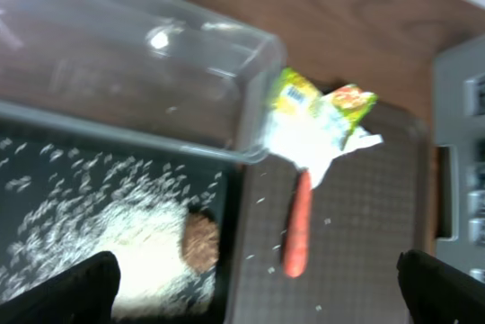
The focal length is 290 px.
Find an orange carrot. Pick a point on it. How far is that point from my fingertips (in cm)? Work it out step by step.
Where the fingertips would meet: at (257, 265), depth: about 9.5 cm
Orange carrot: at (298, 226), depth: about 36.5 cm
Ahead = object depth - fingertip depth = 36.5 - 9.5 = 27.0 cm
Right of the fingertips: about 4.9 cm
Down from the fingertips: about 4.6 cm
Straight-line distance = sqrt(ahead^2 + right^2 + down^2) = sqrt(27.0^2 + 4.9^2 + 4.6^2) = 27.8 cm
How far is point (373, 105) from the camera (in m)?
0.448
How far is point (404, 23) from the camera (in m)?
0.500
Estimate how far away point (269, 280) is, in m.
0.365
